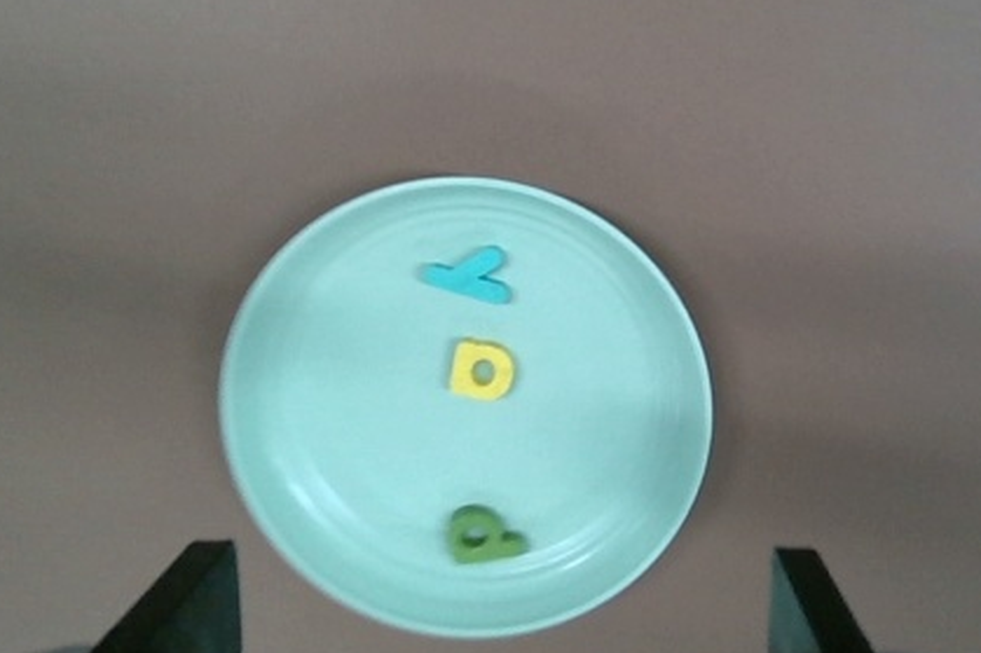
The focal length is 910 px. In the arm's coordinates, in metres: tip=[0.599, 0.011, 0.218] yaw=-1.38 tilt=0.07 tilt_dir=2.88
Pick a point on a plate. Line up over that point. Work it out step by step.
Plate: at (464, 392)
Where the gripper would land: (556, 290)
Offset right in the image ~ -0.040 m
Offset up in the image ~ -0.043 m
Image right, in the arm's axes = (cos(yaw), sin(yaw)) = (cos(-1.38), sin(-1.38)) = (0.190, -0.982)
Image up, in the arm's axes = (-sin(yaw), cos(yaw)) = (0.982, 0.190)
Move = offset right * image right + offset up * image up = -0.040 * (0.190, -0.982) + (-0.043) * (0.982, 0.190) = (-0.050, 0.031) m
New position = tip + move = (0.599, 0.011) + (-0.050, 0.031) = (0.549, 0.042) m
Distance to move = sqrt((-0.050)**2 + 0.031**2) = 0.059 m
Lined up to begin with (within 0.02 m)? 0.059 >= 0.02, so no
